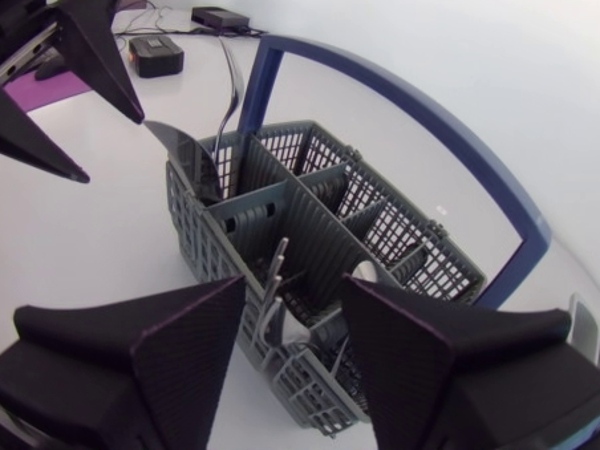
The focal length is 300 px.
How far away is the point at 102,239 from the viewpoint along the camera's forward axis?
26.8 centimetres

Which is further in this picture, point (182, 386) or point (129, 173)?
point (129, 173)

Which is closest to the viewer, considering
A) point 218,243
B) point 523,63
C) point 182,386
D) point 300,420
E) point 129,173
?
point 182,386

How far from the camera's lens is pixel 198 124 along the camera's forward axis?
44.4cm

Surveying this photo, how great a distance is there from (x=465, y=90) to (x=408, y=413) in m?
0.703

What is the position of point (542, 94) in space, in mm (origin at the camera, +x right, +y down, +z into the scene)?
(509, -259, 433)

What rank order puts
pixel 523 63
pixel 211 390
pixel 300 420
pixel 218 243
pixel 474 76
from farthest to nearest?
pixel 474 76
pixel 523 63
pixel 300 420
pixel 218 243
pixel 211 390

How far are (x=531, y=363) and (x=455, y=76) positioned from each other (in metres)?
0.707

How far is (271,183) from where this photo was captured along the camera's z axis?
242 millimetres

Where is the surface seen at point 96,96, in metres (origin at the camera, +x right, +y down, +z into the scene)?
(-0.387, -0.236, 0.437)

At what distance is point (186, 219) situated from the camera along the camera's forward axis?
212 millimetres

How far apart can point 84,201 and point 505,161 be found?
2.556ft

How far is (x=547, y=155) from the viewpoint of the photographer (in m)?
0.477

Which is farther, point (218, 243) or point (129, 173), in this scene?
point (129, 173)

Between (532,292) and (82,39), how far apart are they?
594 mm

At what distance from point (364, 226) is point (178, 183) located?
0.150m

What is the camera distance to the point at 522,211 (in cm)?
9.7

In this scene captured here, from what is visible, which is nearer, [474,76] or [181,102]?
[181,102]

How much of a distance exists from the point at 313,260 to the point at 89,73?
0.202 metres

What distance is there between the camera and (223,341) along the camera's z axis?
0.103m

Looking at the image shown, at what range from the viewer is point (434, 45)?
56.3 centimetres

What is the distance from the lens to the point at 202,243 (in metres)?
0.199

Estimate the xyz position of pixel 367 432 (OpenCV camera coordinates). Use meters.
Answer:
(0.057, 0.179, 0.210)
